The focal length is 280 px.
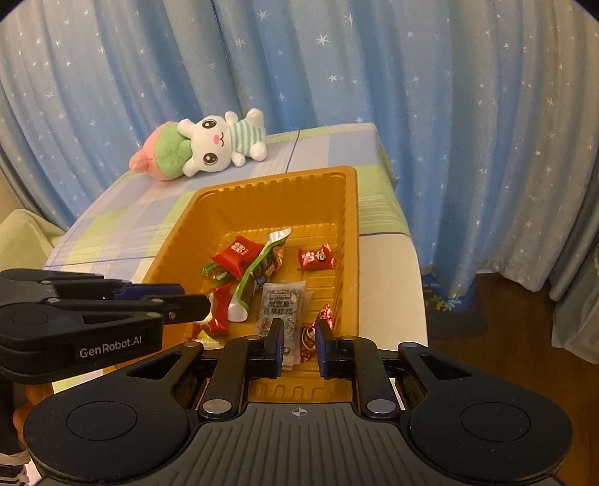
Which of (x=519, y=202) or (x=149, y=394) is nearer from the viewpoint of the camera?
(x=149, y=394)

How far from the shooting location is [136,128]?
0.731m

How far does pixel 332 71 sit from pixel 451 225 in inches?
24.50

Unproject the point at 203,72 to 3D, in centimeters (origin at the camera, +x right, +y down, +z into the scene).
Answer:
(-23.6, -46.1, 55.4)

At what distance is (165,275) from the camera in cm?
27.9

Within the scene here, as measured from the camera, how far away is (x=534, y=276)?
87.9 centimetres

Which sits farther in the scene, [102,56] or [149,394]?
[102,56]

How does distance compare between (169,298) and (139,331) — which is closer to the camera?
(139,331)

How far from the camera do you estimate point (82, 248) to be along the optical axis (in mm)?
495

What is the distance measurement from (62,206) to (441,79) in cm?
165.6

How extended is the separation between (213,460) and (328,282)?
0.252m

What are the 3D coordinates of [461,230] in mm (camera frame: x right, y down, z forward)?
(533, -92, 804)

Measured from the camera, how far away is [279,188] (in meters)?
0.336

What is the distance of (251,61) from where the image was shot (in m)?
0.571

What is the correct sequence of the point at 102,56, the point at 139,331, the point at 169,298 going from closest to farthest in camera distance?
the point at 139,331
the point at 169,298
the point at 102,56

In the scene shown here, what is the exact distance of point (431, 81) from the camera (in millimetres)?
564

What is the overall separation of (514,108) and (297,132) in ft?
2.077

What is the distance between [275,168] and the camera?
50.4 centimetres

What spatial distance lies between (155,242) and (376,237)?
1.142ft

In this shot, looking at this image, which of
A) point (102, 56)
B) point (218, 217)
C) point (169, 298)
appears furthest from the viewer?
point (102, 56)

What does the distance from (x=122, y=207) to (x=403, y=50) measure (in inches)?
31.48

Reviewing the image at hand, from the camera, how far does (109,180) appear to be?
0.907m

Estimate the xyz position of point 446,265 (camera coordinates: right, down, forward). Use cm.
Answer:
(56.6, 2.7, 97.1)
